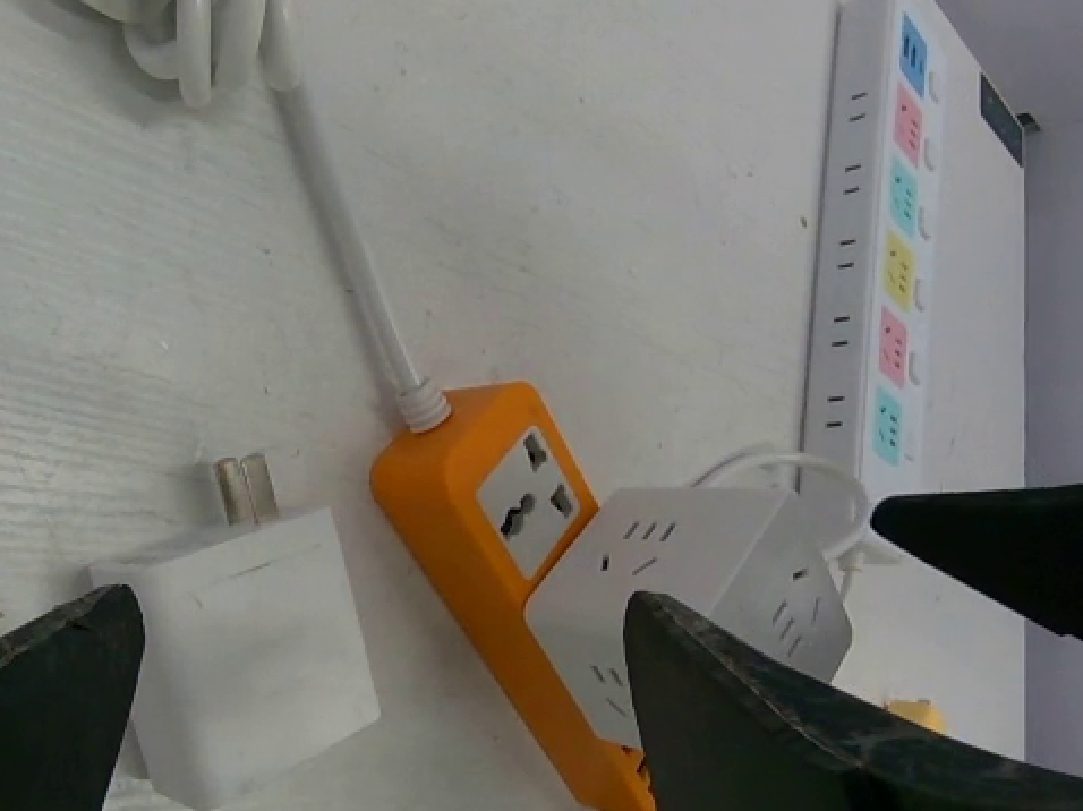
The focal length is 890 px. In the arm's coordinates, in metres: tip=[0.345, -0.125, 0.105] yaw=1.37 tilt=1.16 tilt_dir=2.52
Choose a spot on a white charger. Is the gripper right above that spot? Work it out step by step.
White charger: pixel (259, 651)
Going straight down, the gripper lands at: (207, 609)
Error right in the picture ≈ 0.014 m
Error up in the picture ≈ -0.009 m
Picture right, in the arm's axes = (cos(yaw), sin(yaw)) = (cos(1.37), sin(1.37)) = (0.199, 0.980)
Picture up, in the arm's axes = (-sin(yaw), cos(yaw)) = (-0.980, 0.199)
Move = error right × picture right + error up × picture up = 0.014 × (0.199, 0.980) + (-0.009) × (-0.980, 0.199) = (0.012, 0.012) m
New position = tip + move = (0.345, -0.125) + (0.012, 0.012) = (0.357, -0.113) m
Length of the move = √(0.012² + 0.012²) = 0.017 m
Lined up (within 0.02 m)? 0.017 < 0.02, so yes
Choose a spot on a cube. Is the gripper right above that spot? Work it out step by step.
Cube: pixel (674, 549)
Going straight down, the gripper lands at: (207, 609)
Error right in the picture ≈ 0.115 m
Error up in the picture ≈ 0.016 m
Picture right, in the arm's axes = (cos(yaw), sin(yaw)) = (cos(1.37), sin(1.37)) = (0.199, 0.980)
Picture up, in the arm's axes = (-sin(yaw), cos(yaw)) = (-0.980, 0.199)
Move = error right × picture right + error up × picture up = 0.115 × (0.199, 0.980) + 0.016 × (-0.980, 0.199) = (0.007, 0.116) m
New position = tip + move = (0.345, -0.125) + (0.007, 0.116) = (0.352, -0.009) m
Length of the move = √(0.007² + 0.116²) = 0.116 m
Lined up (within 0.02 m)? 0.116 ≥ 0.02, so no
